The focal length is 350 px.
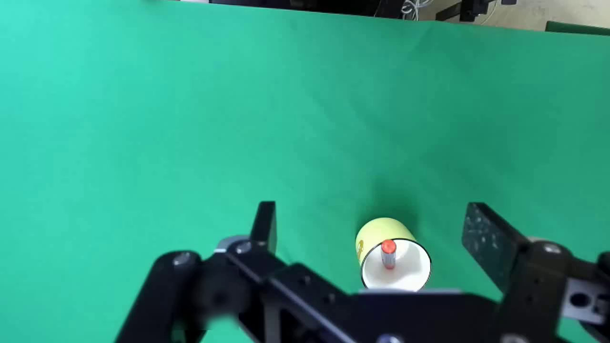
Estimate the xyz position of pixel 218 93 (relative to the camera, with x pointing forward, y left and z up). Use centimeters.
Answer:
(48.5, 12.4, 11.1)

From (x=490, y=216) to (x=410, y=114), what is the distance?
0.38 metres

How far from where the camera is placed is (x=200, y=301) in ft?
0.36

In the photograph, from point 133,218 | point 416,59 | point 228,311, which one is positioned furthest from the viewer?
point 133,218

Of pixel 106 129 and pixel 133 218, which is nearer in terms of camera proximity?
pixel 106 129

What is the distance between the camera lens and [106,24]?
45.9 centimetres

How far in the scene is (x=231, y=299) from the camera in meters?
0.12

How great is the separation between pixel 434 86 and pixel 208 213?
14.93 inches

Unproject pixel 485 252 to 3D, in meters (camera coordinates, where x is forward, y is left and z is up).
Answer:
(0.141, -0.072, -0.032)

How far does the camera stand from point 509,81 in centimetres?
48.7

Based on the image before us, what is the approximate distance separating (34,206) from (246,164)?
0.33 m

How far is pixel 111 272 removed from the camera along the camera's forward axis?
56.1 centimetres

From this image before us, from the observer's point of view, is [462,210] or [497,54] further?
[462,210]

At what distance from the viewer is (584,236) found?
0.56 m

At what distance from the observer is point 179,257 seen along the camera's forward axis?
10.6 centimetres

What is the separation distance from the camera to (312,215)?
53.8 cm

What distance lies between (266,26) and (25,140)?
0.38m

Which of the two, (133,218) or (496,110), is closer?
(496,110)

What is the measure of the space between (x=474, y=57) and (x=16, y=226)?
71.7cm

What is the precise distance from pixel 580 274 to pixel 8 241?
70.2cm

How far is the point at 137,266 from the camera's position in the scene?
1.832ft

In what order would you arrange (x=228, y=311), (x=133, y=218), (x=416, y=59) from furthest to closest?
(x=133, y=218)
(x=416, y=59)
(x=228, y=311)

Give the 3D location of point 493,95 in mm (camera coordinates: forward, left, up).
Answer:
(492, -262, 110)
